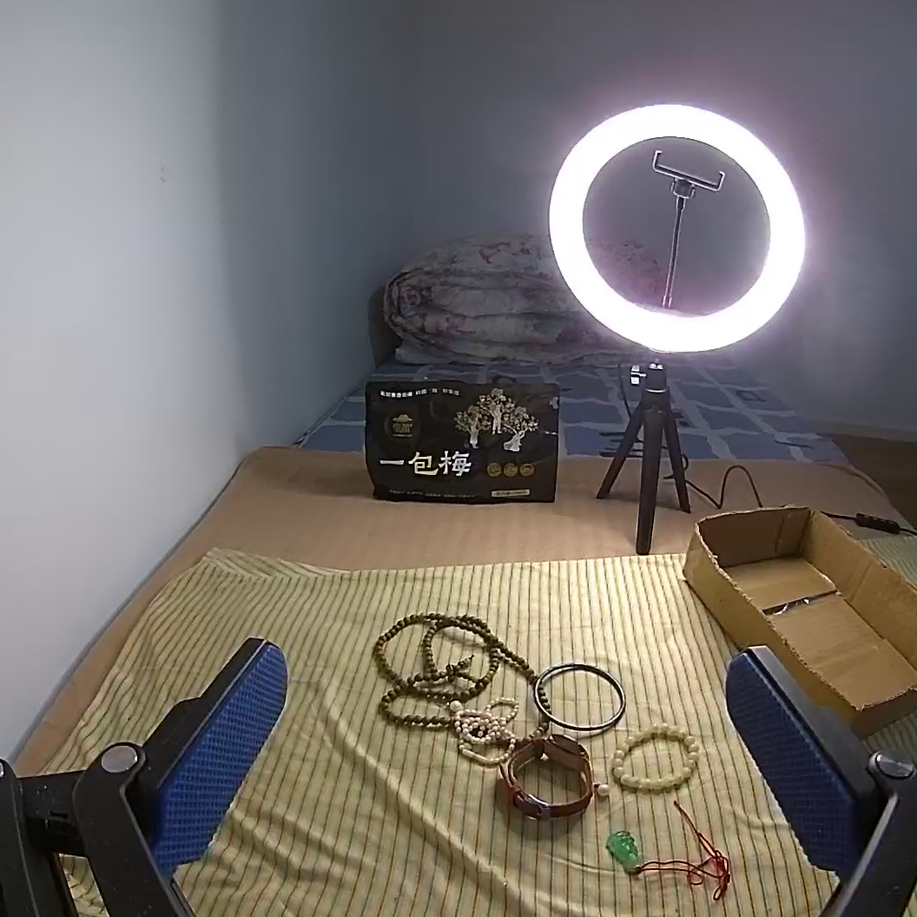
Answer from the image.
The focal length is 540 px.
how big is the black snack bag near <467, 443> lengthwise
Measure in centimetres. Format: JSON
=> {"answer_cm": 23.6}
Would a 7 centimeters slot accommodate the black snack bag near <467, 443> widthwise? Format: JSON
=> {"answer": false}
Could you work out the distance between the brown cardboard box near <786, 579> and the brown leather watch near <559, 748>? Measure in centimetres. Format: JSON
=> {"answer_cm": 32.5}
